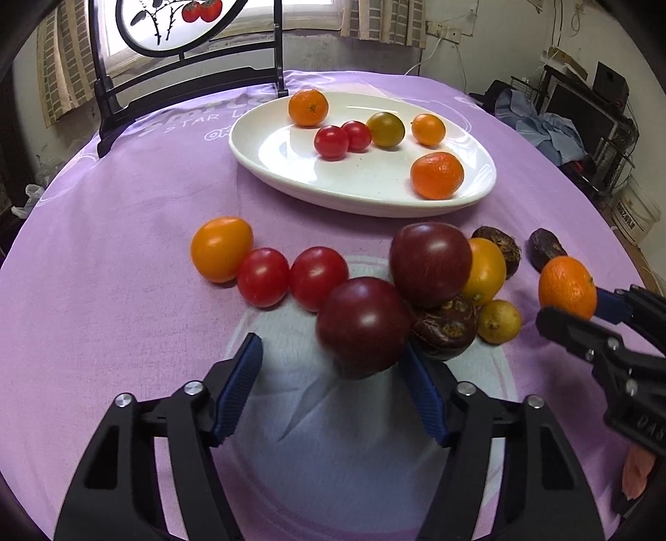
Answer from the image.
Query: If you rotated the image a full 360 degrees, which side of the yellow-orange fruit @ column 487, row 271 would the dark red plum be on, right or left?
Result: left
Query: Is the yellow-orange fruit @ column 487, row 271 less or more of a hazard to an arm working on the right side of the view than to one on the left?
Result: more
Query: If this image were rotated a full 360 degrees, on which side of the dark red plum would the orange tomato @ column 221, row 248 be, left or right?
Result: left
